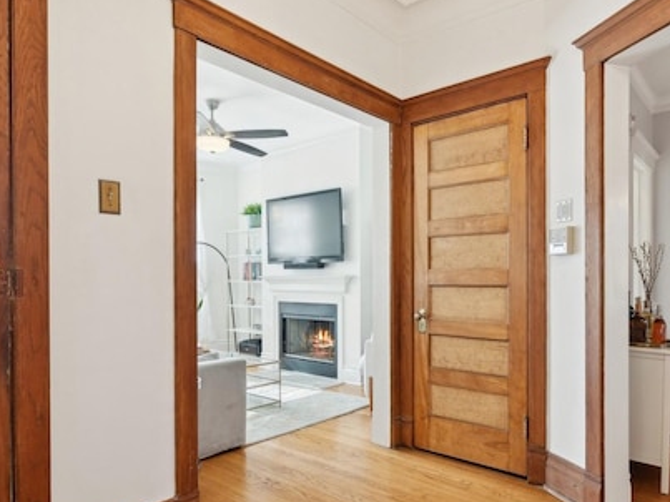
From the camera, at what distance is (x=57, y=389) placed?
1.75 m

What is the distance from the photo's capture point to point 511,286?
268cm

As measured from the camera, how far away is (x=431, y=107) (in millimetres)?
3128

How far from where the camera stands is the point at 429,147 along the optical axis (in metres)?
3.14

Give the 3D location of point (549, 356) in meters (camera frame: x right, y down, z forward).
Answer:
(1.18, 0.58, 2.50)

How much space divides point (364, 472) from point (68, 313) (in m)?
1.80

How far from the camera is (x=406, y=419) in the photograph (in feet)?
10.3

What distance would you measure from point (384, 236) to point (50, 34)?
2.06m

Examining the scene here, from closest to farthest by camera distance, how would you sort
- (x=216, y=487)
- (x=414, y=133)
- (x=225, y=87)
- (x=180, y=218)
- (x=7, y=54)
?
(x=7, y=54) < (x=180, y=218) < (x=216, y=487) < (x=414, y=133) < (x=225, y=87)

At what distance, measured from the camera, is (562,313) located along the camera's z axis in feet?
7.92

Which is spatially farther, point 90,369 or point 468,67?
point 468,67

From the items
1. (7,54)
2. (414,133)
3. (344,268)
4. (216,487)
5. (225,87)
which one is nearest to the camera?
(7,54)

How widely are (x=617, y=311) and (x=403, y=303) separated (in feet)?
4.49

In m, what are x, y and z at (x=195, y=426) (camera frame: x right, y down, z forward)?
(-0.60, 0.77, 2.10)

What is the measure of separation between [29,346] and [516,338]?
7.44 feet

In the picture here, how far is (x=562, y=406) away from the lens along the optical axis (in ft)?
7.83

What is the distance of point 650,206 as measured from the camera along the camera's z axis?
4.34 m

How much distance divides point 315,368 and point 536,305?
3.88m

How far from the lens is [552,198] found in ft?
8.24

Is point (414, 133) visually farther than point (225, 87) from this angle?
No

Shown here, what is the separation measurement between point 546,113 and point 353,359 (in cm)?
373

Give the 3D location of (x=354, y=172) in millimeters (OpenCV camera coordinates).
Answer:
(257, -910, 5774)

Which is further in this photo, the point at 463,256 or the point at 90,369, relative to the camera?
the point at 463,256
